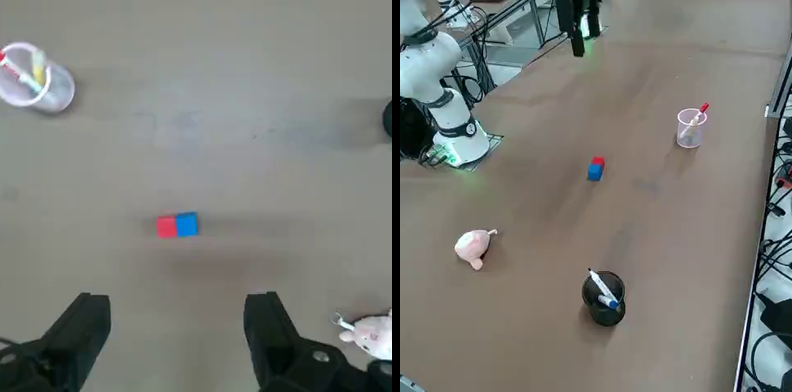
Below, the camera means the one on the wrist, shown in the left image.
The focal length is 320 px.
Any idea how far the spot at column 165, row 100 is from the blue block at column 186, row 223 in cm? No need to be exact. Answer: 23 centimetres
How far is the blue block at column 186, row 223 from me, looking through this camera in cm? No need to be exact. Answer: 56 centimetres
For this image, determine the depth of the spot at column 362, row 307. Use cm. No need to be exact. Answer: 61 centimetres
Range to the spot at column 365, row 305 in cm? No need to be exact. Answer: 61 centimetres
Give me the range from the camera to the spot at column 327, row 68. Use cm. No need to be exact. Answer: 56 centimetres
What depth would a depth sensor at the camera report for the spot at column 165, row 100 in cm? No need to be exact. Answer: 58 centimetres
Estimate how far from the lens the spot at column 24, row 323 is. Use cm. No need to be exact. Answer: 64 centimetres
